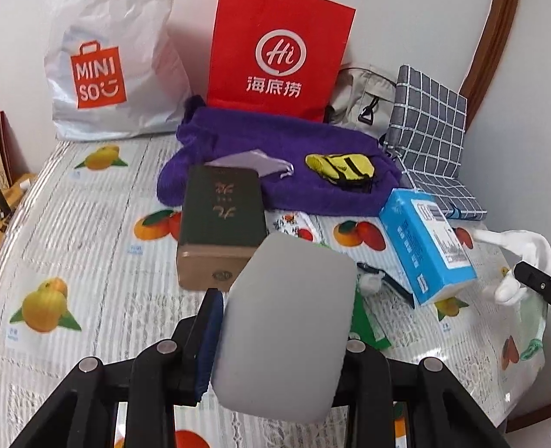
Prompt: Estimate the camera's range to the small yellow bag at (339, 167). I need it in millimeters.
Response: approximately 422 millimeters

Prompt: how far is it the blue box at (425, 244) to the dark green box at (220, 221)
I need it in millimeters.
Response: approximately 243 millimeters

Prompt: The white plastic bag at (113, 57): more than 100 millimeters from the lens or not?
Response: yes

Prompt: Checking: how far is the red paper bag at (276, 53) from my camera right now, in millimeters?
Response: approximately 377 millimeters

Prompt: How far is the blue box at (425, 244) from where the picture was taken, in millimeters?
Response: approximately 291 millimeters

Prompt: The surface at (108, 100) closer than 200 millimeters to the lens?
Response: no

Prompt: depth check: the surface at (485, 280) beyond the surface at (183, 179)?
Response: yes

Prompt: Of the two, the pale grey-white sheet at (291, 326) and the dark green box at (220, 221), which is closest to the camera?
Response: the pale grey-white sheet

